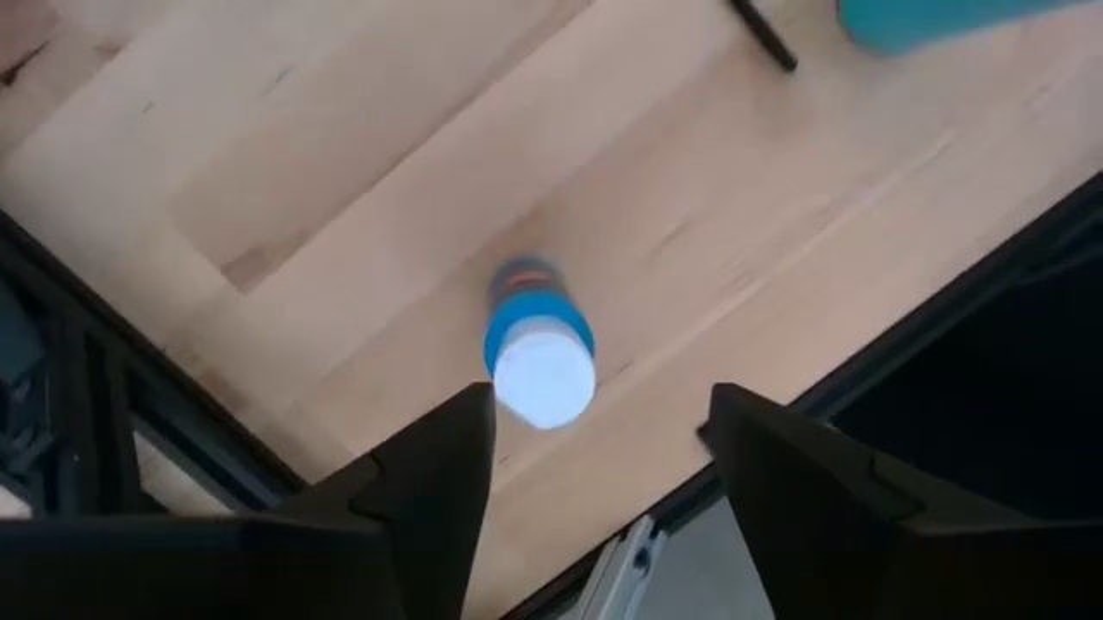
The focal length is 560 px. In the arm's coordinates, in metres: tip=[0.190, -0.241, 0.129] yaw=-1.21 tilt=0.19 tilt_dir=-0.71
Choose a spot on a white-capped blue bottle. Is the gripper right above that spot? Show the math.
White-capped blue bottle: at (538, 345)
Where the gripper would land: (572, 351)
Offset right in the image ≈ -0.009 m
Offset up in the image ≈ 0.001 m
Image right, in the arm's axes = (cos(yaw), sin(yaw)) = (cos(-1.21), sin(-1.21)) = (0.353, -0.936)
Image up, in the arm's axes = (-sin(yaw), cos(yaw)) = (0.936, 0.353)
Move = offset right × image right + offset up × image up = -0.009 × (0.353, -0.936) + 0.001 × (0.936, 0.353) = (-0.002, 0.009) m
Goal = tip + move = (0.190, -0.241) + (-0.002, 0.009) = (0.188, -0.232) m
Distance to move = √((-0.002)² + 0.009²) = 0.009 m
Lined up (within 0.02 m)? 0.009 < 0.02, so yes
